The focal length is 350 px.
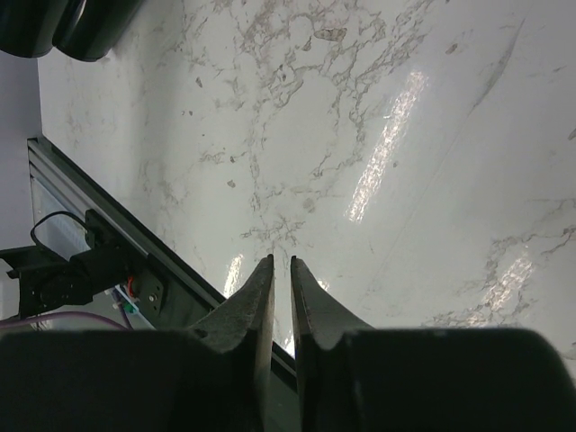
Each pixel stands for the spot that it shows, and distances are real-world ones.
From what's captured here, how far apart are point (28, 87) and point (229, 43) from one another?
18.89 inches

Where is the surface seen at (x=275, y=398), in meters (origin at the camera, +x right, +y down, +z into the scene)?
(-0.012, 0.211, 0.407)

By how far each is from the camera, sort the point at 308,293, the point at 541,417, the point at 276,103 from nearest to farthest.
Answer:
1. the point at 541,417
2. the point at 308,293
3. the point at 276,103

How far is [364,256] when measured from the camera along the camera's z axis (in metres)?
0.290

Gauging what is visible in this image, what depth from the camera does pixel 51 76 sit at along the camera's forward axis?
0.518 m

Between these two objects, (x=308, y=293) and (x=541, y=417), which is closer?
(x=541, y=417)

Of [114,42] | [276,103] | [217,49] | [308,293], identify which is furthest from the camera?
[114,42]

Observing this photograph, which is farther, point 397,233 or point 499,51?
point 397,233

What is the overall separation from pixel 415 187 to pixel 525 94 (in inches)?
3.29

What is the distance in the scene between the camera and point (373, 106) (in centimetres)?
25.1

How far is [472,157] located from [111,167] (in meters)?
0.450

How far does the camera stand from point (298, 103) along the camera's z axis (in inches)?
11.29

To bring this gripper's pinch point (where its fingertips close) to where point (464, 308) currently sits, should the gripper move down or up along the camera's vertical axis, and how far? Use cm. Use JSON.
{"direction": "down", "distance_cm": 4.5}

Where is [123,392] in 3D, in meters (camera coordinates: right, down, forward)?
(-0.014, 0.015, 0.030)

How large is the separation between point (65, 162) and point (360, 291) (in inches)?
21.05

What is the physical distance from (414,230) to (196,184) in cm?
23.8

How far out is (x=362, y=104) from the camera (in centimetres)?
25.6

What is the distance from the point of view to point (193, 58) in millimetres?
340

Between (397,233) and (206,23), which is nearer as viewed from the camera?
(397,233)

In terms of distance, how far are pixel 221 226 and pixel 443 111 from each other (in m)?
0.247

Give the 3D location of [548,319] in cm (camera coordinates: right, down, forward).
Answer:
(16.8, 6.6, 22.3)

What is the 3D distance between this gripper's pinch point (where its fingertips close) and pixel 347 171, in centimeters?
14.9

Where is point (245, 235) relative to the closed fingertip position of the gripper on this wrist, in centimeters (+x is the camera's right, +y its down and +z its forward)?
(-4.1, -0.1, 21.8)

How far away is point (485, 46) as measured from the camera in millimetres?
203

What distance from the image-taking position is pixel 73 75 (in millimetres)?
480

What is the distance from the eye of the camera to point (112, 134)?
18.24 inches

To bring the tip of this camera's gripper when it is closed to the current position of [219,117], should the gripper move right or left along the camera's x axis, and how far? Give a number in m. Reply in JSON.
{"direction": "left", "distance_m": 0.064}
